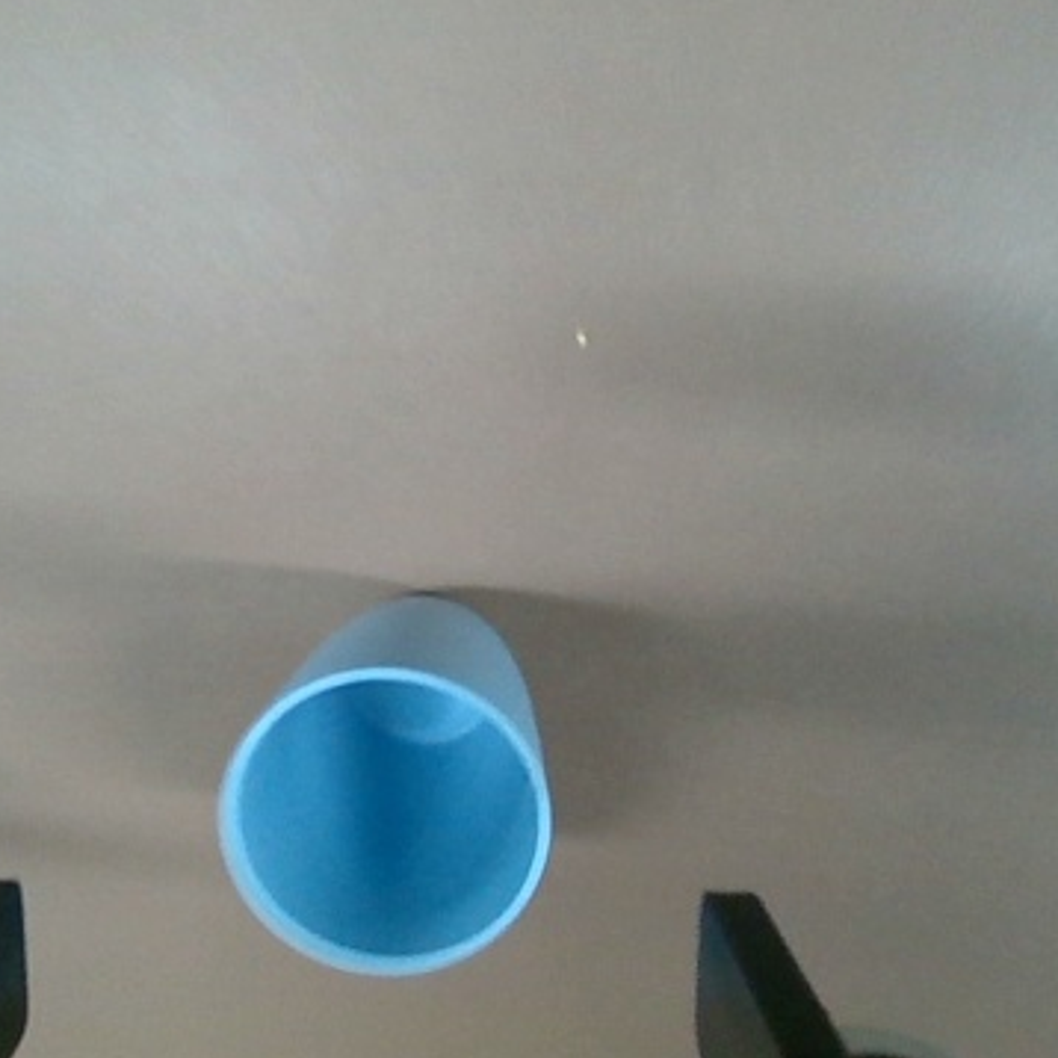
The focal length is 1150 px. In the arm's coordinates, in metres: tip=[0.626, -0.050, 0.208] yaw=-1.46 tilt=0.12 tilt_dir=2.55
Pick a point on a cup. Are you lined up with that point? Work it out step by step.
Cup: pixel (382, 790)
Going straight down, the gripper lands at: (444, 635)
Gap right in the image ≈ -0.020 m
Gap up in the image ≈ -0.054 m
Image right, in the arm's axes = (cos(yaw), sin(yaw)) = (cos(-1.46), sin(-1.46)) = (0.111, -0.994)
Image up, in the arm's axes = (-sin(yaw), cos(yaw)) = (0.994, 0.111)
Move = gap right × image right + gap up × image up = -0.020 × (0.111, -0.994) + (-0.054) × (0.994, 0.111) = (-0.056, 0.014) m
New position = tip + move = (0.626, -0.050) + (-0.056, 0.014) = (0.570, -0.036) m
Distance to move = √((-0.056)² + 0.014²) = 0.058 m
Lined up (within 0.02 m)? 0.058 ≥ 0.02, so no
